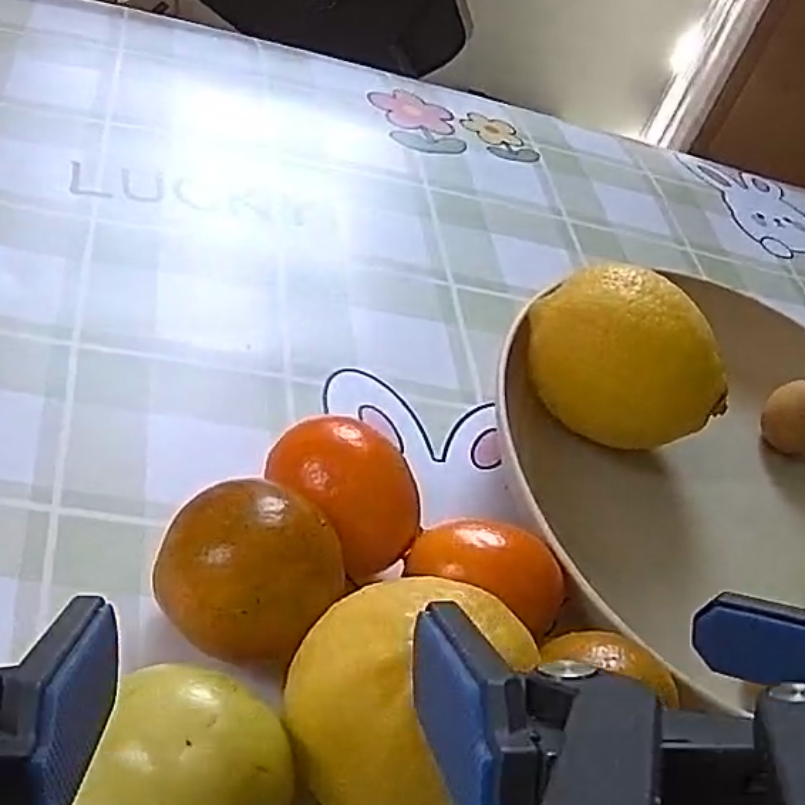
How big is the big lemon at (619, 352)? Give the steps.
True size ≈ 5.8 cm
Edge pixels: (587, 266), (655, 446)
Size in pixels = √((655 − 587)² + (446 − 266)²) = 192 px
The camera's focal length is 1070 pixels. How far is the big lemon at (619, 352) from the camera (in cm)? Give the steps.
Depth = focal length × true size / size in pixels = 1070 × 5.8 / 192 = 32.3 cm
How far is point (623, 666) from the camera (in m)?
0.228
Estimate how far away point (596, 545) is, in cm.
29.9
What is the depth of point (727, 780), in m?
0.092
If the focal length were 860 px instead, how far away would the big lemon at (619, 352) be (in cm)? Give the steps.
Depth = focal length × true size / size in pixels = 860 × 5.8 / 192 = 26.0 cm
